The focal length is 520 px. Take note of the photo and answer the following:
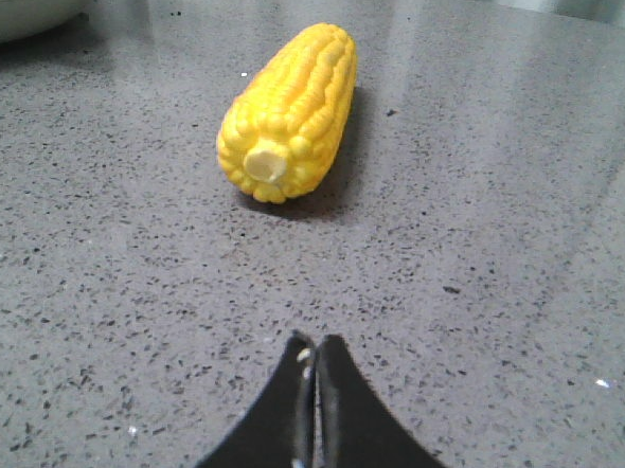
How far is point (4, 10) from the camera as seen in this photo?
0.303 metres

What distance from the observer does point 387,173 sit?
0.867ft

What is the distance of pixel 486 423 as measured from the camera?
0.155 meters

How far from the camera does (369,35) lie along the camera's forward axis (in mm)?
445

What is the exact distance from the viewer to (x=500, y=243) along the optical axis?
0.226 metres

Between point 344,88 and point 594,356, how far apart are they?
159mm

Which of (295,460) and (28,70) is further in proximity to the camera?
(28,70)

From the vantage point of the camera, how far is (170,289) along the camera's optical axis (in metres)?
0.184

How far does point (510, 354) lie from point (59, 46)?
1.102 feet

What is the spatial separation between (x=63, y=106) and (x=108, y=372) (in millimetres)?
185

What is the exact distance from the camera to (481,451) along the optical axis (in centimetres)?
14.7

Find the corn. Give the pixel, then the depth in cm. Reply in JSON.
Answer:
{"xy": [289, 108], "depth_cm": 20.7}

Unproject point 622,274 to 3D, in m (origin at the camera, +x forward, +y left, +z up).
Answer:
(0.217, -0.129, -0.017)

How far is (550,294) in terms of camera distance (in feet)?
0.665

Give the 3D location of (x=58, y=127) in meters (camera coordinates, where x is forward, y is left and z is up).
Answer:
(0.266, 0.128, 0.054)

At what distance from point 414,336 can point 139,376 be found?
0.090 m

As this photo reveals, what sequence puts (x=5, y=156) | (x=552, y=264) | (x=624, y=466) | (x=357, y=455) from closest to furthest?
(x=357, y=455), (x=624, y=466), (x=552, y=264), (x=5, y=156)

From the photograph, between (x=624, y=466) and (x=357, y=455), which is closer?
(x=357, y=455)
